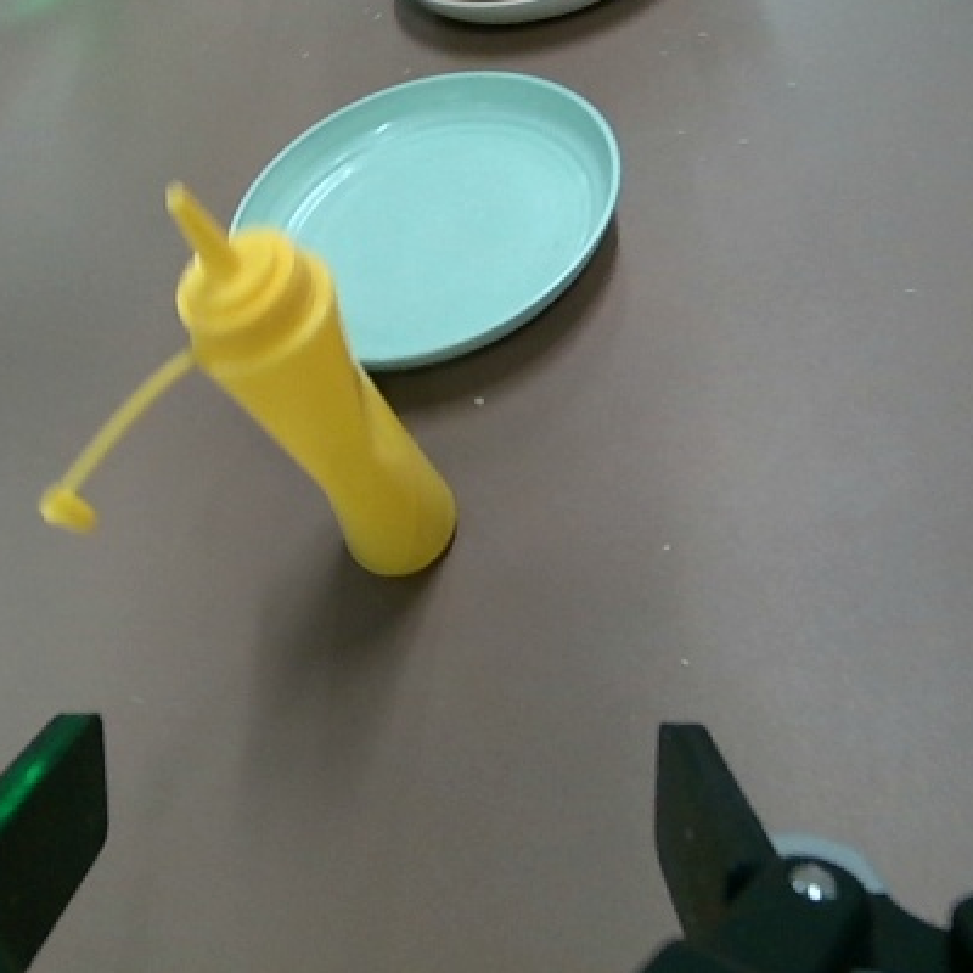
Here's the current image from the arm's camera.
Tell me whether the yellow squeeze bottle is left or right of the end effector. Left
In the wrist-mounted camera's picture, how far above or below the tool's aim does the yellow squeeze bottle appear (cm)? Up: 7.6 cm
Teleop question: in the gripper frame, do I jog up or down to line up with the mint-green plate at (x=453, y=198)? Up
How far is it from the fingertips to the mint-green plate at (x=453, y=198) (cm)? ~35.3 cm
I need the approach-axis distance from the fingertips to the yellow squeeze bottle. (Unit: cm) ~10.1 cm
